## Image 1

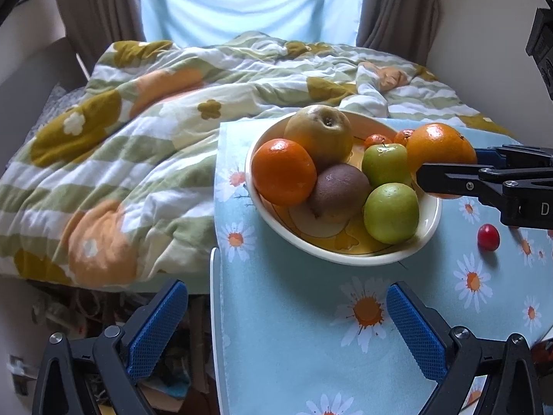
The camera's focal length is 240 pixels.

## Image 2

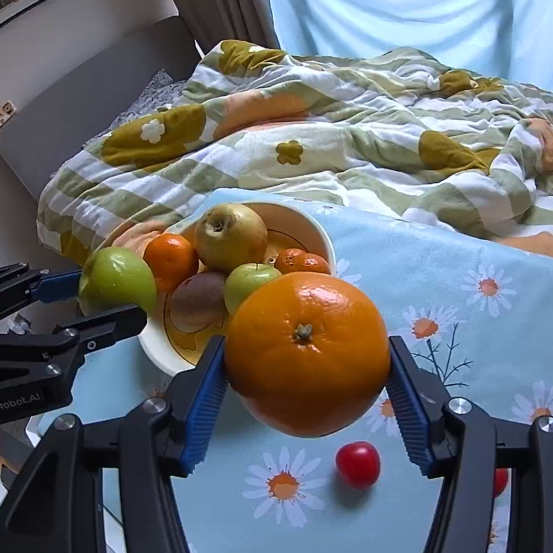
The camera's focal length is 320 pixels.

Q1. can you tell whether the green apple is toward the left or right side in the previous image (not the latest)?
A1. right

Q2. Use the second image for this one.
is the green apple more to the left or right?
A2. left

